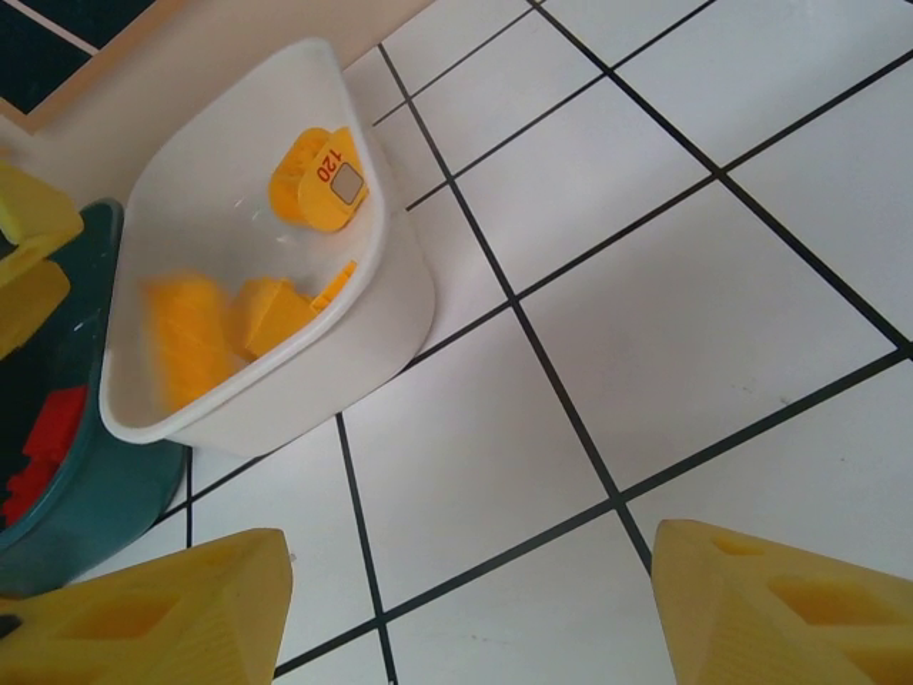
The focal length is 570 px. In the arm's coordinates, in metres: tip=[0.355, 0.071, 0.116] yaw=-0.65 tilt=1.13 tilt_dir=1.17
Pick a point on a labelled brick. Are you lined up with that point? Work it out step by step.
Labelled brick: pixel (317, 179)
Going straight down, the gripper lands at: (636, 634)
Error right in the image ≈ -0.118 m
Error up in the image ≈ 0.228 m
Image right, in the arm's axes = (cos(yaw), sin(yaw)) = (cos(-0.65), sin(-0.65)) = (0.796, -0.605)
Image up, in the arm's axes = (-sin(yaw), cos(yaw)) = (0.605, 0.796)
Move = error right × image right + error up × image up = -0.118 × (0.796, -0.605) + 0.228 × (0.605, 0.796) = (0.044, 0.253) m
Target = tip + move = (0.355, 0.071) + (0.044, 0.253) = (0.399, 0.324) m
Distance to move = √(0.044² + 0.253²) = 0.257 m
Lined up (within 0.02 m)? 0.257 ≥ 0.02, so no
